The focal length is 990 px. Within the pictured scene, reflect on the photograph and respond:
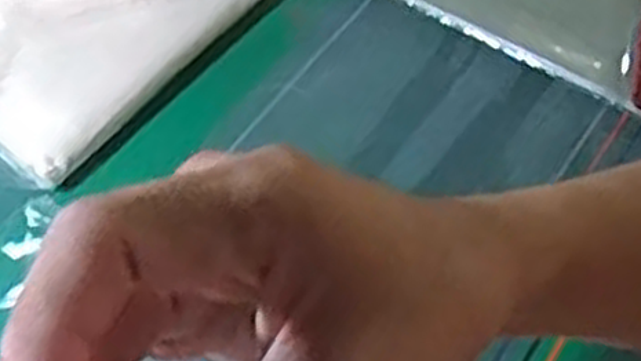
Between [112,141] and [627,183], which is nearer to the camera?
[627,183]

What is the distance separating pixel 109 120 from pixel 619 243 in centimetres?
51.0

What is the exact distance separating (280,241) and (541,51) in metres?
0.577

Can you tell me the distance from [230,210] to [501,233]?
3.64 inches

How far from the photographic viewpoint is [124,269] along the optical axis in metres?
0.203

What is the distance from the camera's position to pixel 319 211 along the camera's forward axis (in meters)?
0.222

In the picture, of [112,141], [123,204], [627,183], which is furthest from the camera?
[112,141]

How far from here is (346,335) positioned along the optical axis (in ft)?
0.732

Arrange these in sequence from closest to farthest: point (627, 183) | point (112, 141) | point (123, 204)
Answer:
point (123, 204), point (627, 183), point (112, 141)

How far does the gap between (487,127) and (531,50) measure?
0.262ft

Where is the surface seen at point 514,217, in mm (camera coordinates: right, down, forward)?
(56, 11, 283)

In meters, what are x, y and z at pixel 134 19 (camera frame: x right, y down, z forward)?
(-0.138, -0.123, 0.780)

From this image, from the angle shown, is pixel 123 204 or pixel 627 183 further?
pixel 627 183

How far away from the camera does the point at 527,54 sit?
0.754 meters

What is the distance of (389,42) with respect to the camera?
77.2 centimetres

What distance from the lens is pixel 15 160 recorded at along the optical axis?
0.737m

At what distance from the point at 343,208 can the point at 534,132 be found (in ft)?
1.726

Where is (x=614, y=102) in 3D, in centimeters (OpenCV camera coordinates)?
(22.1, -5.8, 72.3)

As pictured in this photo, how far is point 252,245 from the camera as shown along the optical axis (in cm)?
21.4

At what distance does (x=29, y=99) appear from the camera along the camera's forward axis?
2.486 ft

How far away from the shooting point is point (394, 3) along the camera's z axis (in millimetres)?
799

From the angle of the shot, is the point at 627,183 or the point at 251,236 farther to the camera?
the point at 627,183
